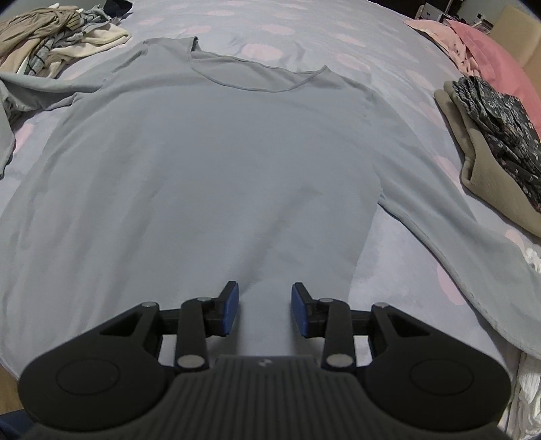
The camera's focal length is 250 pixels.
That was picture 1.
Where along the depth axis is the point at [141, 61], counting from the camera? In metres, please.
Its depth is about 0.310 metres.

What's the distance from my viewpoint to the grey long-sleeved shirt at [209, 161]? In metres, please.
Somewhere near 0.238 metres.

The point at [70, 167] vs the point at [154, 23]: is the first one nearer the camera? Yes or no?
Yes

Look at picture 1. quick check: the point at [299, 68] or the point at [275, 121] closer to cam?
The point at [275, 121] is the nearer one.

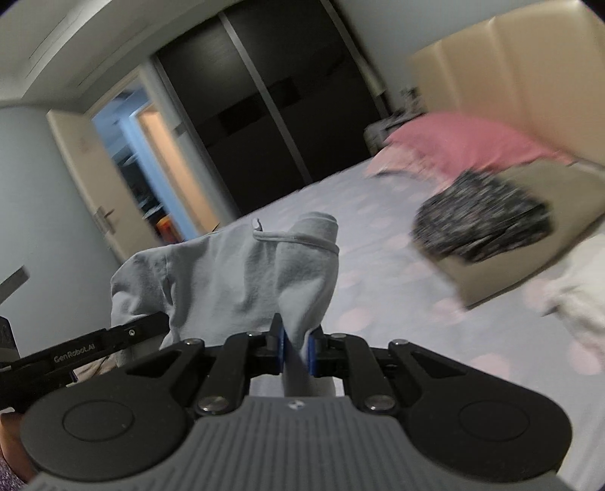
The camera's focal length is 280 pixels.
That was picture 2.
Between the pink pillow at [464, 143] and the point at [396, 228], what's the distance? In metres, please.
Somewhere around 0.381 metres.

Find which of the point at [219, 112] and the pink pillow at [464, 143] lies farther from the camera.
Farther: the point at [219, 112]

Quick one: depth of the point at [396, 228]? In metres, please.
The point at [396, 228] sits about 0.751 metres away.

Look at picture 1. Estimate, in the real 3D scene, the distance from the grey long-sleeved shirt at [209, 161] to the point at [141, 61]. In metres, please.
The distance is about 0.261 metres.

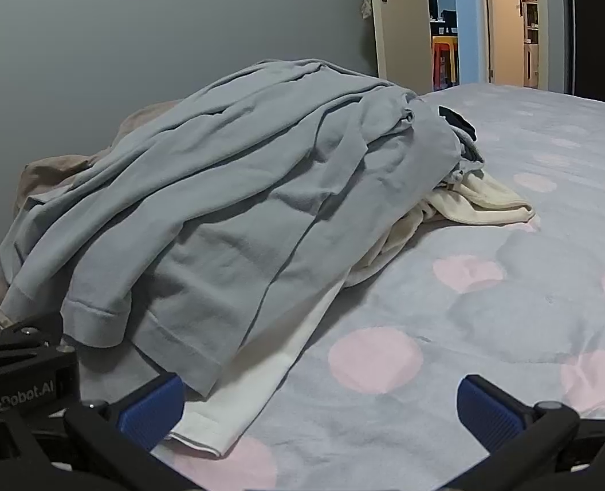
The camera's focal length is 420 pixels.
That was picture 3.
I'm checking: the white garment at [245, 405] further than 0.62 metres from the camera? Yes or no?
No

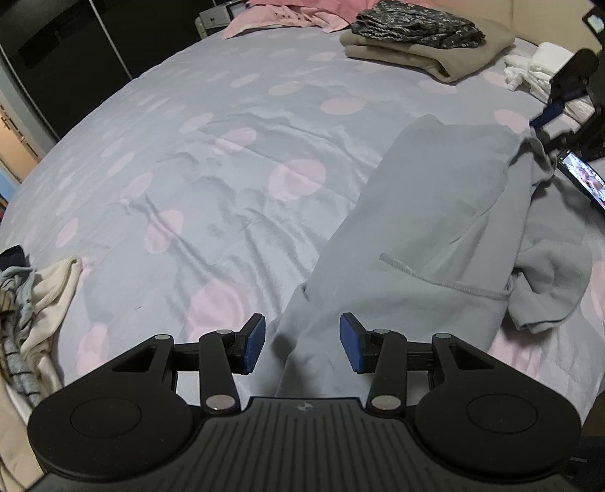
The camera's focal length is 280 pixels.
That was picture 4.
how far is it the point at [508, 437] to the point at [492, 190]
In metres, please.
approx 0.221 metres

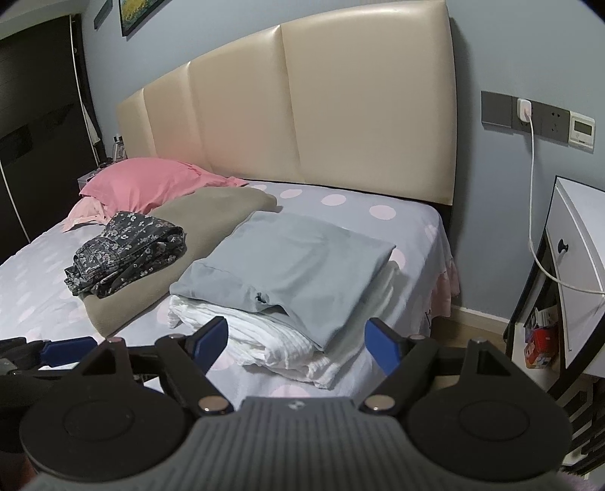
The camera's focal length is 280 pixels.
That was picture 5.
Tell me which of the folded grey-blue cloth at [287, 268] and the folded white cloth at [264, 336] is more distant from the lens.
It's the folded grey-blue cloth.

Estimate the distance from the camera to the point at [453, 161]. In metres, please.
It's 0.659 metres away.

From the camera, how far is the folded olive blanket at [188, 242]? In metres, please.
That's 0.590 metres.

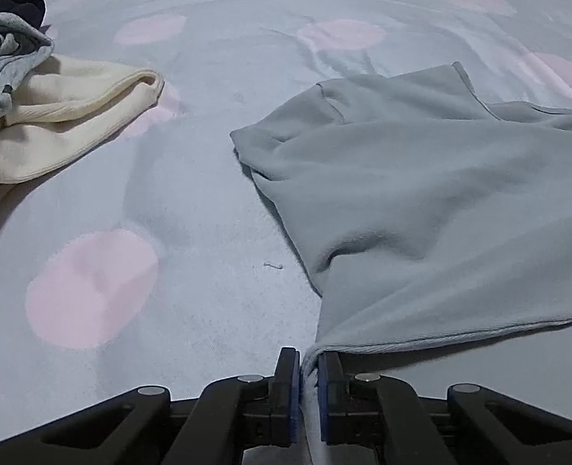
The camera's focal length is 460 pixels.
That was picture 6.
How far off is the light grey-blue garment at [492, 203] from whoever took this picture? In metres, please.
0.199 metres.

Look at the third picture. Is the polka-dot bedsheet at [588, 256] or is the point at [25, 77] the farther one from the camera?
The point at [25, 77] is deeper.

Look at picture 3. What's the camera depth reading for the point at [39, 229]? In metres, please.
0.315 metres.

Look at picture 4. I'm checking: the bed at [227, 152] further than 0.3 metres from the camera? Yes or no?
Yes

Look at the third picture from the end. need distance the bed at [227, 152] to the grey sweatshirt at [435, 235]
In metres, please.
Around 0.308 metres.

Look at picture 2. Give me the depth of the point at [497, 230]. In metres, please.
0.416 metres, roughly.

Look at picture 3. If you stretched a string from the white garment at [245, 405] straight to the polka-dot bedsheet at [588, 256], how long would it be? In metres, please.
Estimated: 0.387 metres.

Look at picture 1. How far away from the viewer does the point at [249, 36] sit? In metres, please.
0.389 metres.

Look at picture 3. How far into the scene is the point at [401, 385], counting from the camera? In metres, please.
I'd say 0.290 metres.

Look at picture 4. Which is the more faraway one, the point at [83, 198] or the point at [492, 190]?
The point at [83, 198] is further.

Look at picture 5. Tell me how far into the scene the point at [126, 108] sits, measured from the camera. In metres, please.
Depth: 1.319 metres.

